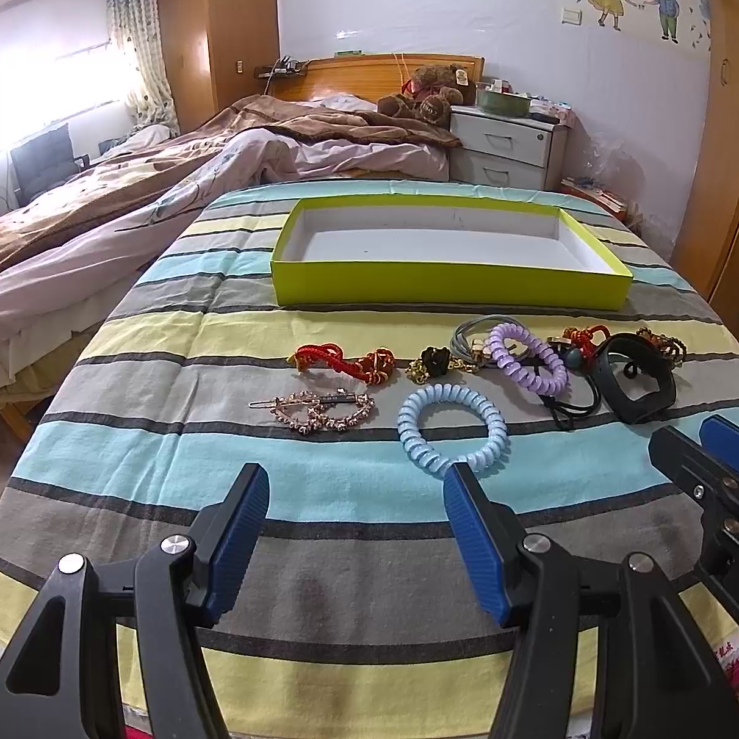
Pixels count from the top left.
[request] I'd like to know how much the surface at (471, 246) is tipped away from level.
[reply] 1 deg
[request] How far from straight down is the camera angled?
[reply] 46 deg
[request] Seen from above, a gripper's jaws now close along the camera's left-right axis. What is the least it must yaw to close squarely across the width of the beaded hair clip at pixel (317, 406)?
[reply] 86 deg
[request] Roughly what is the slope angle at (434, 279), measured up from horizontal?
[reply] 87 deg
